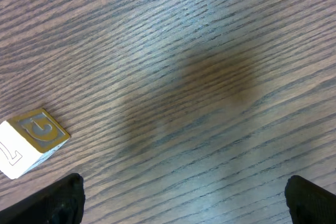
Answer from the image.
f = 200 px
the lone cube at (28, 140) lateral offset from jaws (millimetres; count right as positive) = -98
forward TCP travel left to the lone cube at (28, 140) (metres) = 0.031
